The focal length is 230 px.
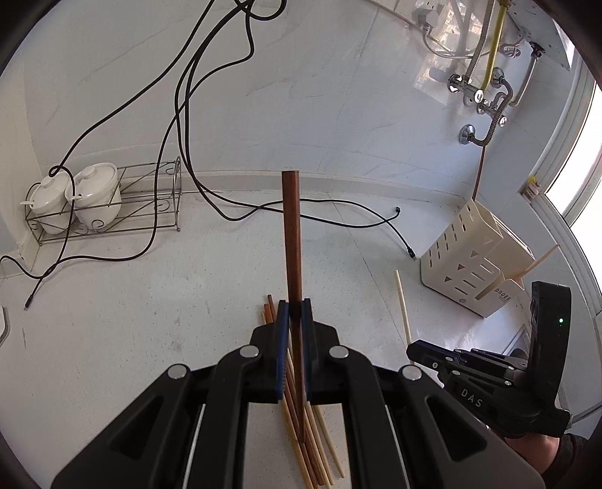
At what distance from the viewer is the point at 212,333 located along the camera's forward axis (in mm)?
247

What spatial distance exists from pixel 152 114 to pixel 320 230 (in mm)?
348

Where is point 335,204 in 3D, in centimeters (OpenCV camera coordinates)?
(7.8, -9.8, 46.4)

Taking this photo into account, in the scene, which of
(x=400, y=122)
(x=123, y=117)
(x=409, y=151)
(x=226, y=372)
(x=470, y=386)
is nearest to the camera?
(x=226, y=372)

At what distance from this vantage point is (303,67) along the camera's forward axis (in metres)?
0.269

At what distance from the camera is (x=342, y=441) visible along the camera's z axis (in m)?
0.195

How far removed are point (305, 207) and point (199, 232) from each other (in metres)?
0.201

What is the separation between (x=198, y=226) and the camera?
34.3 cm

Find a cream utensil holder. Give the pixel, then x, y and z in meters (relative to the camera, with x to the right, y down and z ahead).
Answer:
(474, 260), at (0.292, 0.013, 0.300)

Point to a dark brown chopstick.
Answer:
[292, 233]

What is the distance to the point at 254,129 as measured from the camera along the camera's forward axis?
34.1cm

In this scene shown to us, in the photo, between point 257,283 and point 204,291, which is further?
point 257,283

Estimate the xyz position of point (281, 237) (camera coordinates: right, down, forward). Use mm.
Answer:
(-25, -23, 370)

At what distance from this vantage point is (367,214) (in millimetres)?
470

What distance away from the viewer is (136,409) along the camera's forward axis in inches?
1.74

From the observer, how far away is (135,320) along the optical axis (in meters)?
0.225

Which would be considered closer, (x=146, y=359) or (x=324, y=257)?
(x=146, y=359)

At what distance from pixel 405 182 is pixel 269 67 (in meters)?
0.442

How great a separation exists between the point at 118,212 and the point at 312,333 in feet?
1.303
